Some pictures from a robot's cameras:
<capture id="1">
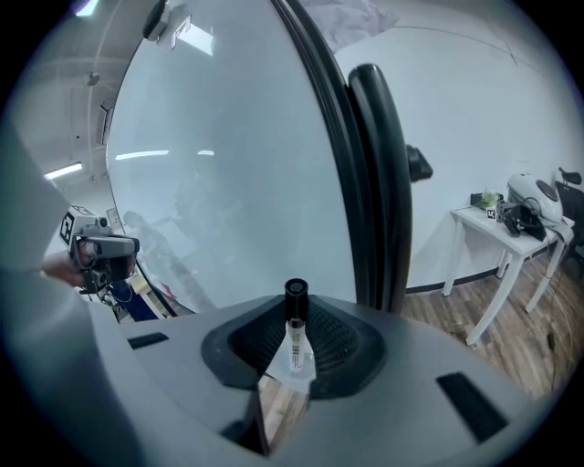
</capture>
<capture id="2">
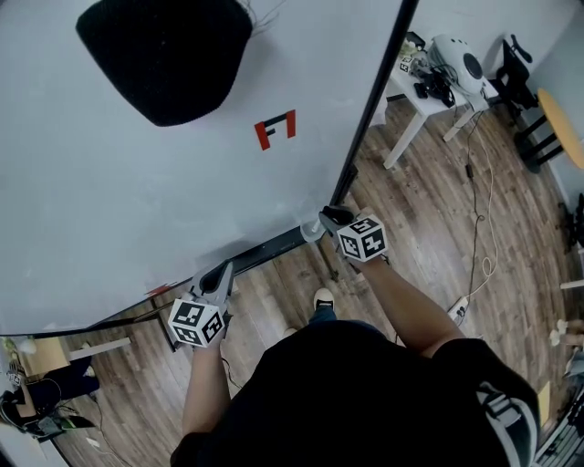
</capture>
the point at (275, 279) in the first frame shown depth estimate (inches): 5.8
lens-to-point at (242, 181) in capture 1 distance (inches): 4.5
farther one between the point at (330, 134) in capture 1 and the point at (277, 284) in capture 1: point at (277, 284) in capture 1
